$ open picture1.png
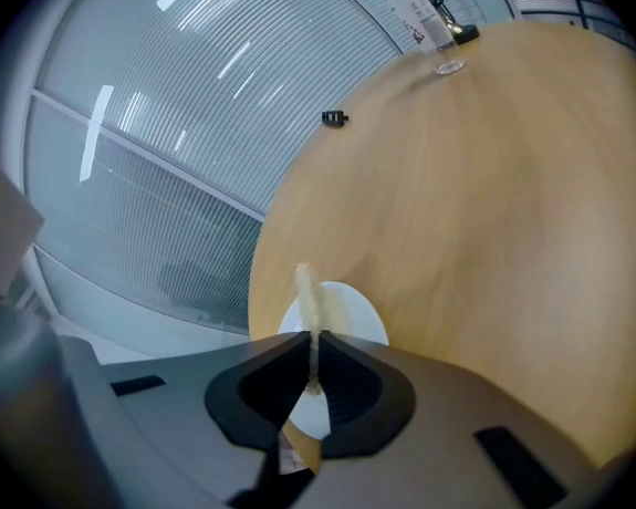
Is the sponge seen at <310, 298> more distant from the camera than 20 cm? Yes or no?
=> no
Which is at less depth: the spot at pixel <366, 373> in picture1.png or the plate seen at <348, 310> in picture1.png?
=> the spot at pixel <366, 373> in picture1.png
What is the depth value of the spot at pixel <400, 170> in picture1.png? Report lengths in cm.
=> 16.9 cm
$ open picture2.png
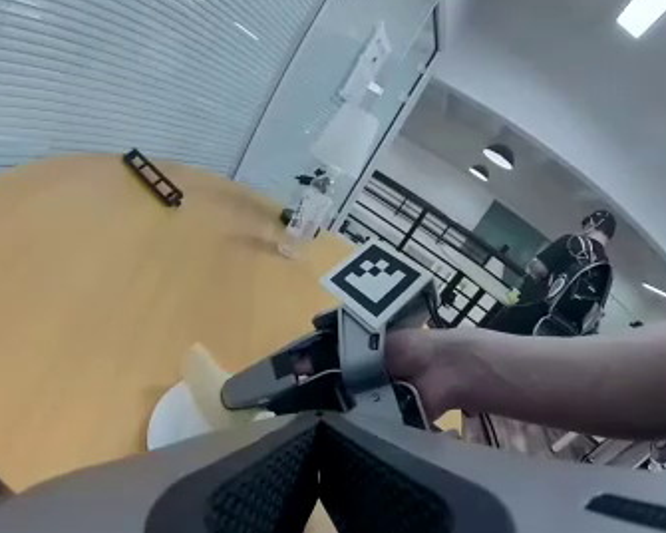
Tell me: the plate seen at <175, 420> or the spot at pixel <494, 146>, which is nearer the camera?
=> the plate seen at <175, 420>
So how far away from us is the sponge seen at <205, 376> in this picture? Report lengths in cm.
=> 24.8 cm
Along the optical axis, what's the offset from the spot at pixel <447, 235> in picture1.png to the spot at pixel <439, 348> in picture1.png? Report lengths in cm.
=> -2.3 cm
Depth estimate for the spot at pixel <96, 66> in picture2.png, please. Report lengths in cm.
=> 47.5 cm
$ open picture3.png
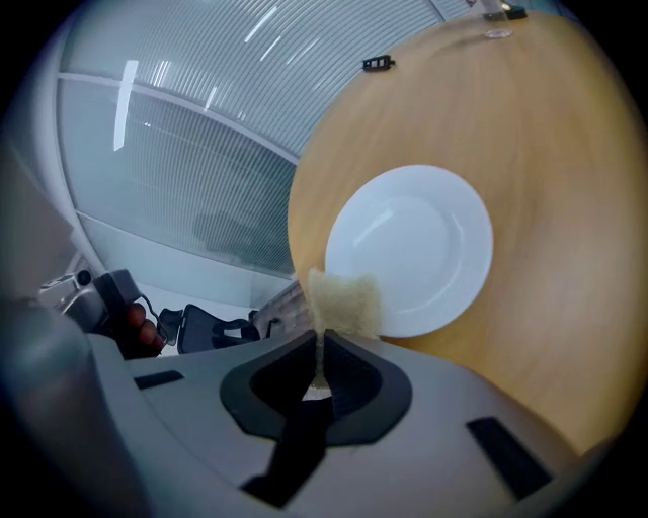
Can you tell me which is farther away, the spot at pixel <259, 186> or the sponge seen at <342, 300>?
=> the spot at pixel <259, 186>
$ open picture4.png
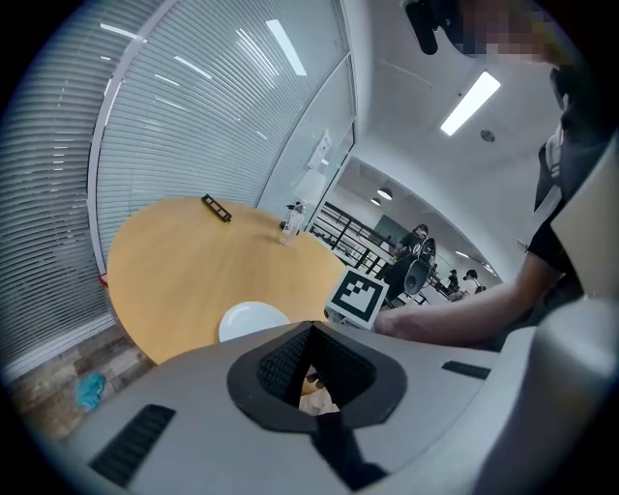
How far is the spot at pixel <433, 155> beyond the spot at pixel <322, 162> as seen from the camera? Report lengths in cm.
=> 41.2 cm
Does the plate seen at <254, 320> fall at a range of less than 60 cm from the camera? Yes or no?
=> yes
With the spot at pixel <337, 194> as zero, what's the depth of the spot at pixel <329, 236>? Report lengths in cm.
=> -61.2 cm
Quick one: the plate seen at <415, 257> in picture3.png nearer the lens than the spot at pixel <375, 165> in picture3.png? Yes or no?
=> yes
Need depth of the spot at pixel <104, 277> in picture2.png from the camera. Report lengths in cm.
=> 32.7 cm
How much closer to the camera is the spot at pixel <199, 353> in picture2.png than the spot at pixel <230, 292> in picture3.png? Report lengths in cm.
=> 149.3 cm
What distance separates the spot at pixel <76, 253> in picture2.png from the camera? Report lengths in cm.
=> 32.5 cm
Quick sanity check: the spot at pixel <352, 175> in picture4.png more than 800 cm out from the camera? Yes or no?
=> no
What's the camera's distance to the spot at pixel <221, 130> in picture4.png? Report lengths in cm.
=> 53.6 cm
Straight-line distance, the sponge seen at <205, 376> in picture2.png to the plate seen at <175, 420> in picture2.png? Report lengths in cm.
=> 5.1 cm
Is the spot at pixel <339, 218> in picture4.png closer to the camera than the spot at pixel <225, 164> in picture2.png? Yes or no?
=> no
